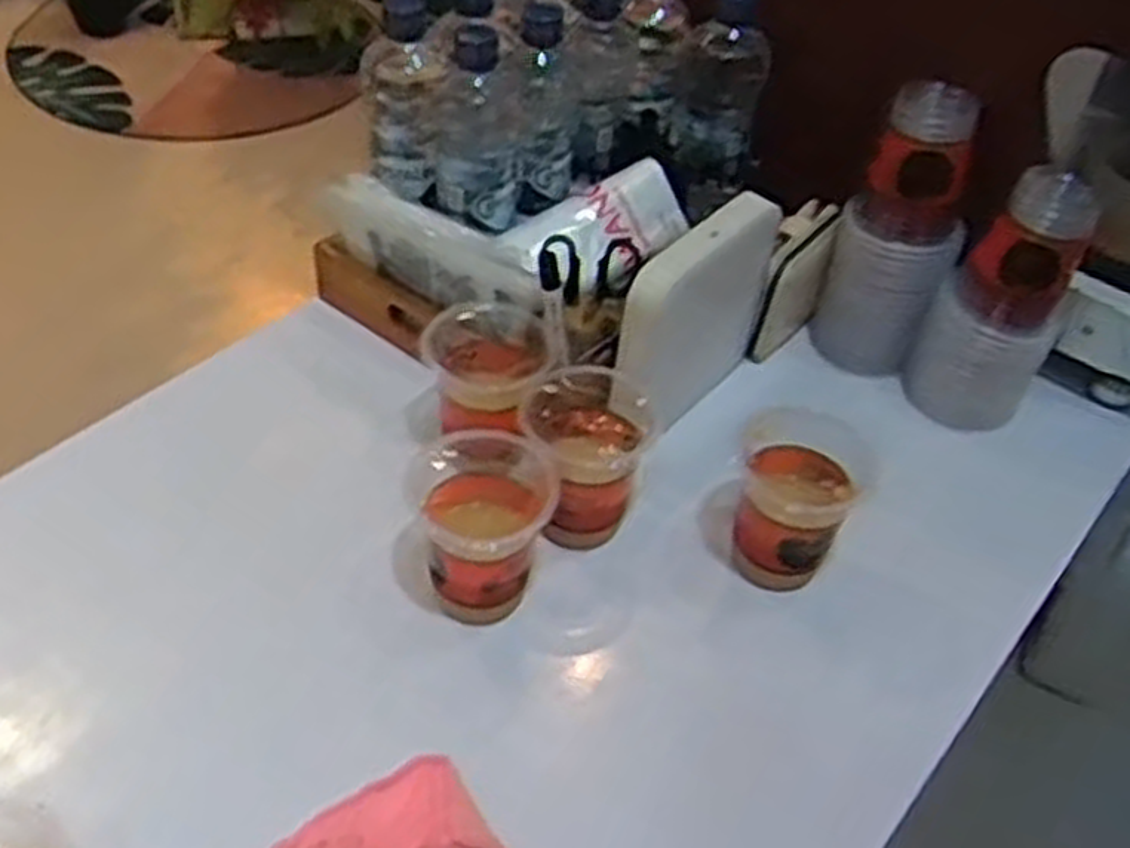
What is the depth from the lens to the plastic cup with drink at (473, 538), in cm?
72.6
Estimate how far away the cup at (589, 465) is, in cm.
77.0
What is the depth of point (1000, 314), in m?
0.83
